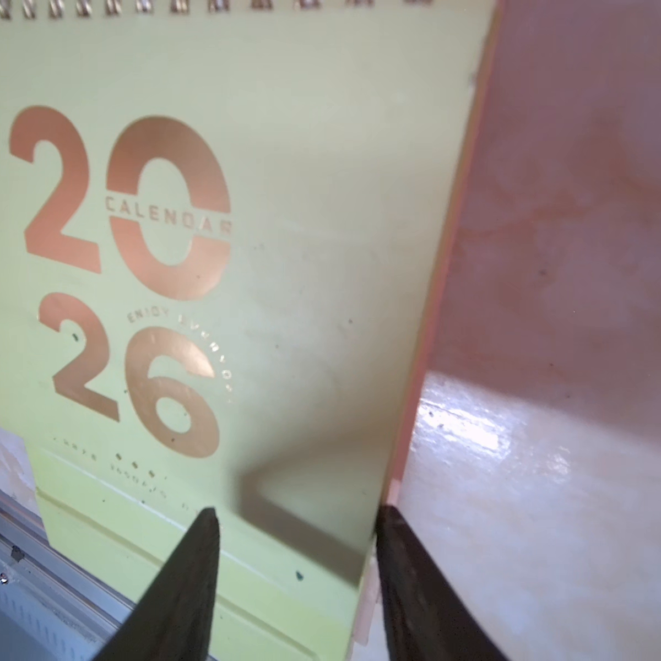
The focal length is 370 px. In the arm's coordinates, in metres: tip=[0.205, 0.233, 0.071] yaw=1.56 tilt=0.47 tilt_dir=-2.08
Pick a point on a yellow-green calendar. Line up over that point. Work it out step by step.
Yellow-green calendar: at (198, 168)
Going straight down, the gripper lands at: (294, 533)
Offset right in the image ≈ -0.019 m
Offset up in the image ≈ 0.082 m
Image right, in the arm's axes = (cos(yaw), sin(yaw)) = (cos(1.56), sin(1.56)) = (0.011, 1.000)
Image up, in the arm's axes = (-sin(yaw), cos(yaw)) = (-1.000, 0.011)
Move = offset right · image right + offset up · image up = -0.019 · (0.011, 1.000) + 0.082 · (-1.000, 0.011) = (-0.082, -0.018) m
Goal = tip + move = (0.205, 0.233) + (-0.082, -0.018) = (0.123, 0.215) m
Distance to move = √((-0.082)² + (-0.018)²) = 0.084 m
Lined up before the move (within 0.02 m)? 0.084 ≥ 0.02, so no
